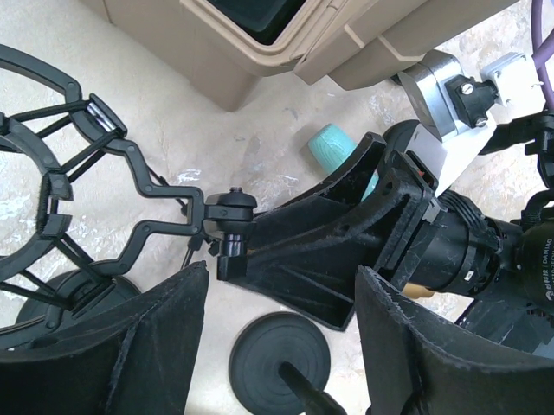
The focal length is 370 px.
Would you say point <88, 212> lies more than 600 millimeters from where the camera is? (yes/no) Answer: no
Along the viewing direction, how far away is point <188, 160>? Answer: 39.3 centimeters
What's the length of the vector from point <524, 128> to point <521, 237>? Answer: 13.9 centimeters
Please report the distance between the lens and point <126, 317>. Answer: 9.0 centimeters
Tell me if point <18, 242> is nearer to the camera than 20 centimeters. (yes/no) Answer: no
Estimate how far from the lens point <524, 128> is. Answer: 30.2 centimeters
